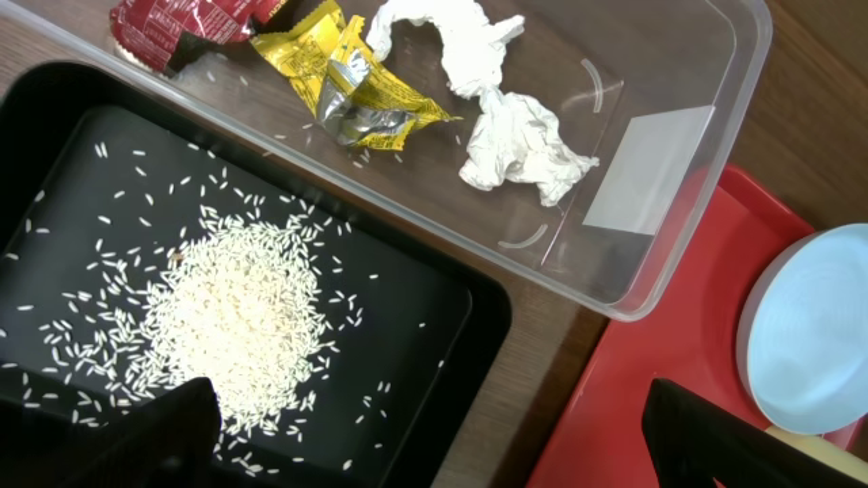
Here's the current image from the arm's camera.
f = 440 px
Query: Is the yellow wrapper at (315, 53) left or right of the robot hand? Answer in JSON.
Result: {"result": "left"}
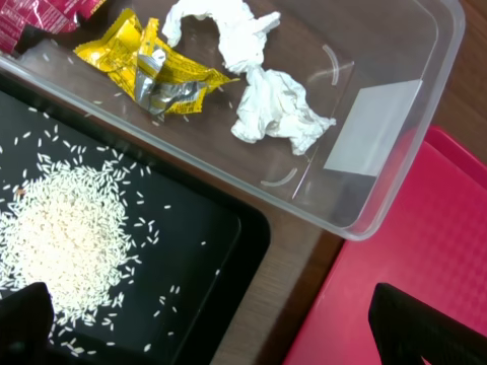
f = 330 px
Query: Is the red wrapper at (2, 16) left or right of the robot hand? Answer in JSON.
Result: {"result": "left"}
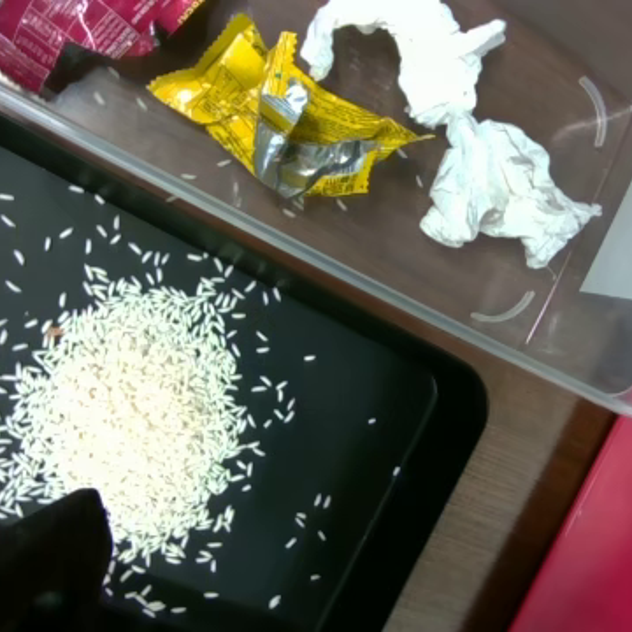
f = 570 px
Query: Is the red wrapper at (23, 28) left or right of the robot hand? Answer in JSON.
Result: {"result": "left"}
